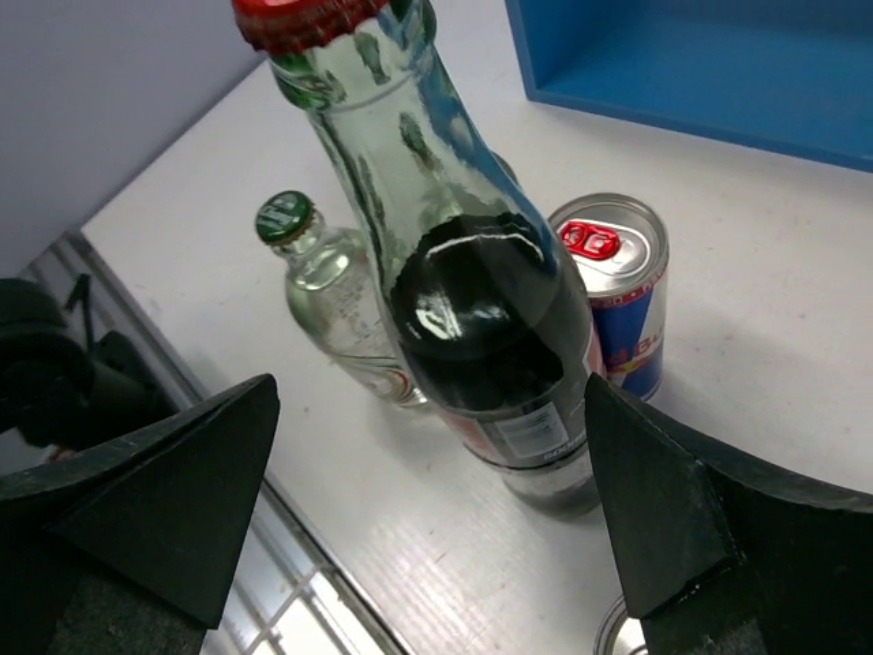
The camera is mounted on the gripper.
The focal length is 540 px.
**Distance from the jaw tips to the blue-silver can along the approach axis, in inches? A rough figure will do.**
2 in forward.

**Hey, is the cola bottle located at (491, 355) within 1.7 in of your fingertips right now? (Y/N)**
Y

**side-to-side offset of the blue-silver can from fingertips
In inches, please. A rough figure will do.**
Probably 3 in to the right.

